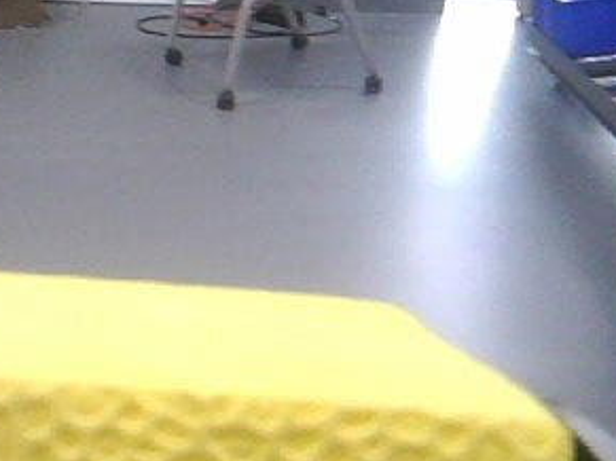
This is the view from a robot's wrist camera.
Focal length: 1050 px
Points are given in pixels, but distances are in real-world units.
Measured point to point, the spot at (94, 229) and the spot at (477, 212) are 0.93 meters apart.
The estimated distance from the spot at (3, 449) to the spot at (282, 117) is 3.06 meters.
Relative to the camera, the spot at (477, 212) sits at a depth of 2.63 meters.
The spot at (534, 261) lies at roughly 2.43 meters from the camera.
